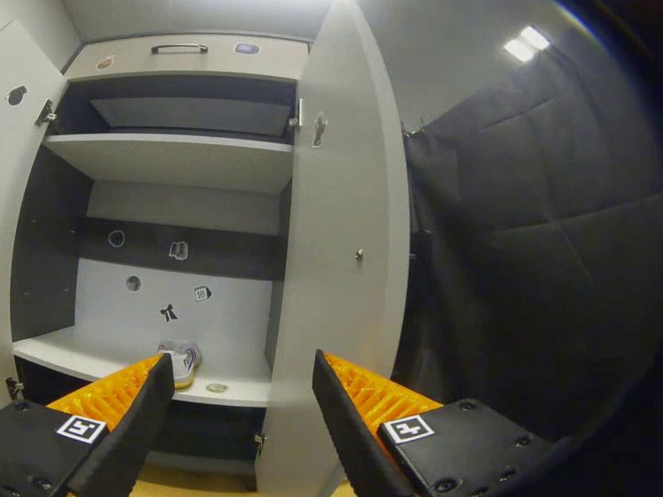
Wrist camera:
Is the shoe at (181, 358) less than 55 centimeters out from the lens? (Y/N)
Y

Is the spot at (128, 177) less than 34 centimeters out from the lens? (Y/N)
N

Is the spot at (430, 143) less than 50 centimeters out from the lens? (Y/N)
N

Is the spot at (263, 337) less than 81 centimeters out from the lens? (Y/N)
Y

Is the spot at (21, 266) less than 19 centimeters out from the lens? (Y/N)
N

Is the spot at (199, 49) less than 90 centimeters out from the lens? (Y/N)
Y

